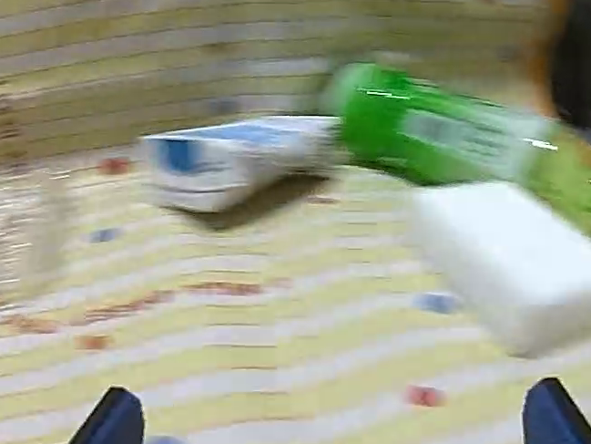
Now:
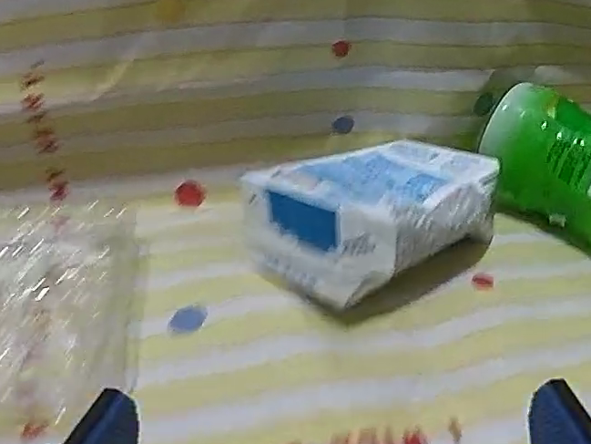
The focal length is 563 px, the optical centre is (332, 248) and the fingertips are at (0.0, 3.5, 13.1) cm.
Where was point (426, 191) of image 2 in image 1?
[275, 138]
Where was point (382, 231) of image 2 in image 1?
[232, 156]
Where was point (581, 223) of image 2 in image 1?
[412, 162]
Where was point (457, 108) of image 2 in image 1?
[310, 87]
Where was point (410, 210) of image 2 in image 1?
[259, 146]
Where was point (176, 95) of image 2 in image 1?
[99, 89]
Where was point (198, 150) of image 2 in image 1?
[117, 131]
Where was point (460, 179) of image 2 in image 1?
[302, 129]
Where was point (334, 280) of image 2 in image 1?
[203, 194]
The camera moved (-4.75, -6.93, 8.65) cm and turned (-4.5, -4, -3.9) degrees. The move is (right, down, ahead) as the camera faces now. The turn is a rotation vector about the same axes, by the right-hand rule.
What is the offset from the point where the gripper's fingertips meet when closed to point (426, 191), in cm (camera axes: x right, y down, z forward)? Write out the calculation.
Match in image 1: (275, 138)
Lens distortion: small
Without the rotation = (275, 138) rotated by (4.5, 4, 3.9) degrees = (323, 90)
Shift in x = 323 - 426 = -103 px
Pixels from centre = 323 - 332 = -9 px
Depth = (focal length * move right - pixels from centre * move ahead) / shift = (563 * (-4.75) - (-9) * 8.65) / (-103) = (-2674.25 - (-77.85)) / (-103) = -2596.4 / (-103) = 25.2 cm
Right of the camera = (x - centre x) * depth / focal length = (426 - 332) * 25.2 / 563 = 4.2 cm
Down from the camera = (y - centre y) * depth / focal length = (191 - 248) * 25.2 / 563 = -2.6 cm
Offset = (right, down, depth) - fingertips = (4.2, -2.6, 25.2) - (0.0, 3.5, 13.1) = (4.2, -6.1, 12.1) cm
Would closing now pinch that exact spot? no
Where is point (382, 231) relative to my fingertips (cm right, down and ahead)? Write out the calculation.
Match in image 1: (232, 156)
Lens distortion: small
Without the rotation = (232, 156) rotated by (4.5, 4, 3.9) degrees = (279, 106)
Shift in y = 106 - 231 = -125 px
Pixels from centre = 106 - 248 = -142 px
Depth = (focal length * move down - pixels from centre * move ahead) / shift = (563 * (-6.93) - (-142) * 8.65) / (-125) = (-3901.59 - (-1228.3)) / (-125) = -2673.29 / (-125) = 21.4 cm
Right of the camera = (x - centre x) * depth / focal length = (382 - 332) * 21.4 / 563 = 1.9 cm
Down from the camera = (y - centre y) * depth / focal length = (231 - 248) * 21.4 / 563 = -0.6 cm
Offset = (right, down, depth) - fingertips = (1.9, -0.6, 21.4) - (0.0, 3.5, 13.1) = (1.9, -4.1, 8.3) cm
Would closing now pinch that exact spot? no
